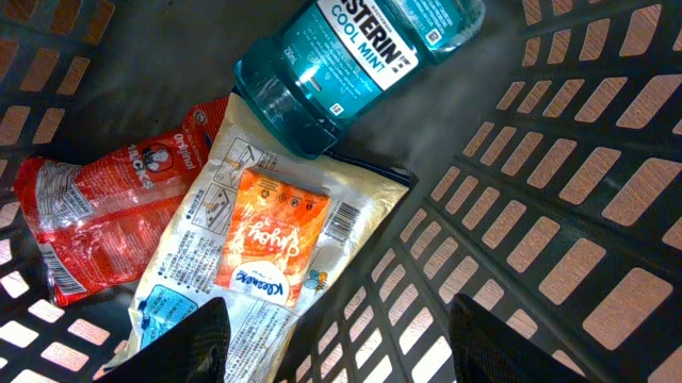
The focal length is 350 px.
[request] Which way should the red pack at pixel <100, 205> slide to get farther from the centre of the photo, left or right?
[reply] left
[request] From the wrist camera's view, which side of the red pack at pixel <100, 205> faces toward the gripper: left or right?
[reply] right
